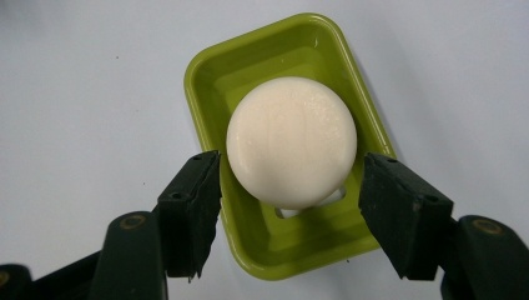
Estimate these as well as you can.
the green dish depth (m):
0.148
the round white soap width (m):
0.062
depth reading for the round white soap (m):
0.128
